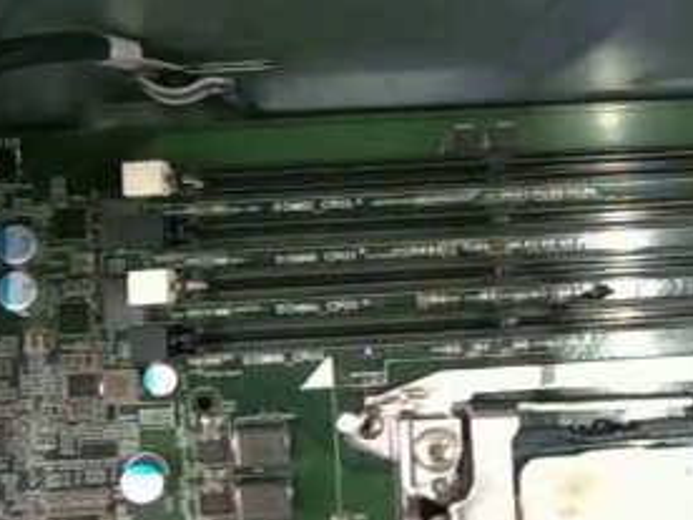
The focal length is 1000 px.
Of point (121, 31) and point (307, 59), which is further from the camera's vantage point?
point (307, 59)

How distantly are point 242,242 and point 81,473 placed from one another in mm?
56

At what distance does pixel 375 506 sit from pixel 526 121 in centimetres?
8.3

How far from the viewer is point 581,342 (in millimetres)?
206

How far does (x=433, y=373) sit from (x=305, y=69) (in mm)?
66

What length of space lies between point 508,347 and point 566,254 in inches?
0.87

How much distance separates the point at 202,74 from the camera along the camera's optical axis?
176 mm

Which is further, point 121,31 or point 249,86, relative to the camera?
point 249,86

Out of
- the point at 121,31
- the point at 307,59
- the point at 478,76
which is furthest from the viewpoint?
the point at 478,76

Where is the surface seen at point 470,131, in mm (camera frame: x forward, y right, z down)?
(205, 25, -26)

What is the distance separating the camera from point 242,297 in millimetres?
198

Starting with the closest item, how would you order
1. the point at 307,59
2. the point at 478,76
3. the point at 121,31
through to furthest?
the point at 121,31
the point at 307,59
the point at 478,76

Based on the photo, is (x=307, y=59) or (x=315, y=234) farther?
(x=315, y=234)

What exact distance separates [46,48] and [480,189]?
96 mm

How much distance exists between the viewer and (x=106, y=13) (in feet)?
0.456

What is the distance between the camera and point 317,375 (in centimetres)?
20.1

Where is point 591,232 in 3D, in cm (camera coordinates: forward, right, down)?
(20.7, 4.9, -0.6)

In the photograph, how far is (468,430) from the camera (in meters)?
0.198

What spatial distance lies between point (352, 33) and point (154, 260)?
6.2 centimetres

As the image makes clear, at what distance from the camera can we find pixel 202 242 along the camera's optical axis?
0.196m

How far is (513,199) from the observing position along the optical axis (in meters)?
0.206

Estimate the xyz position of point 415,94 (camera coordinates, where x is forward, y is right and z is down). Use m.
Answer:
(0.201, 0.014, -0.033)

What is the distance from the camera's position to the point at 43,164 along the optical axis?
7.76 inches
